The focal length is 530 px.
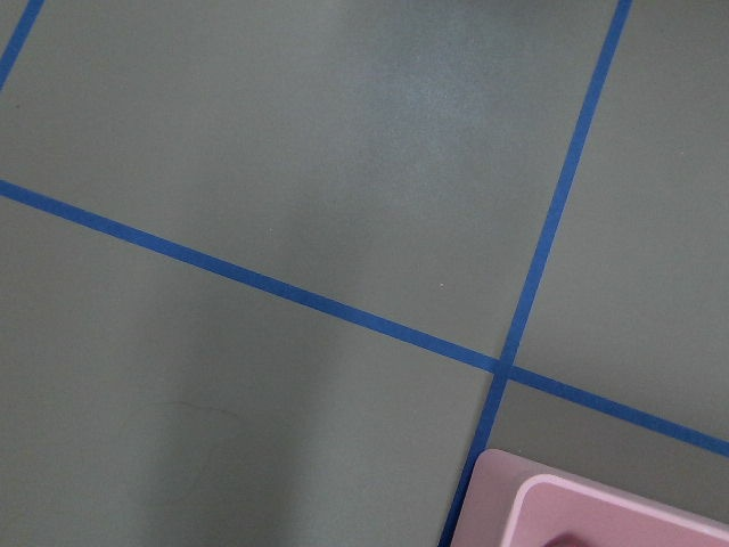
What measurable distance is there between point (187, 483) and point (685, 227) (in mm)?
389

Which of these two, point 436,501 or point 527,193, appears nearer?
point 436,501

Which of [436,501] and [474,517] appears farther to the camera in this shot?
[436,501]

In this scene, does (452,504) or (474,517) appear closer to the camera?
(474,517)

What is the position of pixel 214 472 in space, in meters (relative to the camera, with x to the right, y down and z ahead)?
(-0.100, 0.132, 0.347)

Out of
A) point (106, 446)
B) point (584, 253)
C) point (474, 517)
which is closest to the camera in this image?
point (474, 517)

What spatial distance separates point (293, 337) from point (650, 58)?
0.33m

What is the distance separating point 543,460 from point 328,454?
14.6cm

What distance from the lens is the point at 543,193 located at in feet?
1.23

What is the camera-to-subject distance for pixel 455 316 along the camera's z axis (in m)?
0.36

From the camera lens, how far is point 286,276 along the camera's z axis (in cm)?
36.1

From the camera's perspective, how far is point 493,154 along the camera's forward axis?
37.7cm

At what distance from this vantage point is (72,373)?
1.144 ft

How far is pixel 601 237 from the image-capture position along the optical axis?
0.38 metres

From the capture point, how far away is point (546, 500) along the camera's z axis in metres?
0.35

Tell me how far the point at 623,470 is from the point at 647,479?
0.02m

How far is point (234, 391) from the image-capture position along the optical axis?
353 millimetres

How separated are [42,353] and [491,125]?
0.34 meters

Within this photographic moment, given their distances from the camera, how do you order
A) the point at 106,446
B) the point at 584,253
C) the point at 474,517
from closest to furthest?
1. the point at 474,517
2. the point at 106,446
3. the point at 584,253

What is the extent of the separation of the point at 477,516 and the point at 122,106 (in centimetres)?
35.4

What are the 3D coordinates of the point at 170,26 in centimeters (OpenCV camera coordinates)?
(-14.0, -17.5, 37.5)

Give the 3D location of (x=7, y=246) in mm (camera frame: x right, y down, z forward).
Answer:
(-242, -17, 355)

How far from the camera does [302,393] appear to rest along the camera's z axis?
1.164 ft
